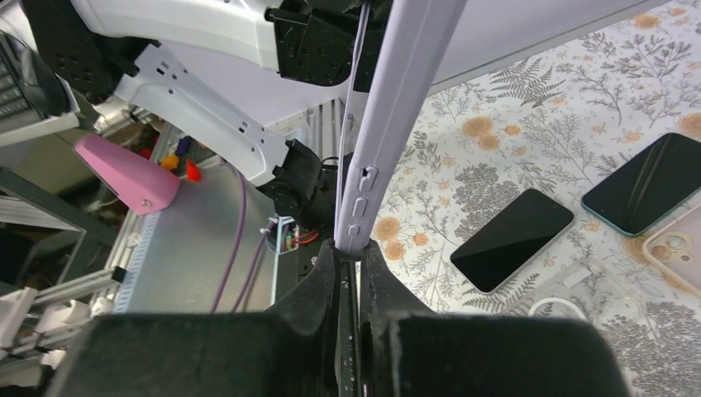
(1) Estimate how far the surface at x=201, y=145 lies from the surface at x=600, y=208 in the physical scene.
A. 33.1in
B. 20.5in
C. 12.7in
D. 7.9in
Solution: A
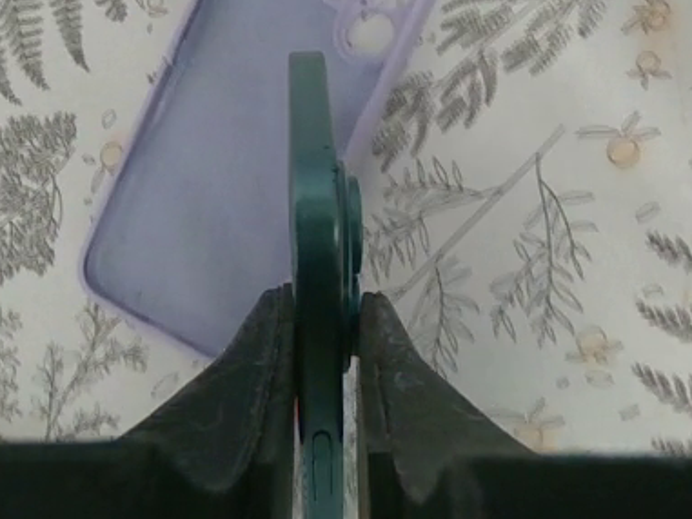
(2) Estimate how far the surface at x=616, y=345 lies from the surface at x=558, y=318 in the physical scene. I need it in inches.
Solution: 0.7in
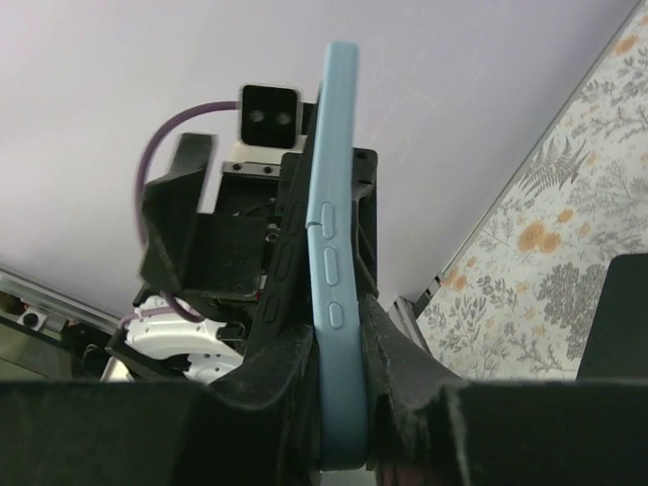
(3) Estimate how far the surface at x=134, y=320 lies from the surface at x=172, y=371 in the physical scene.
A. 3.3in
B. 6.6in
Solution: A
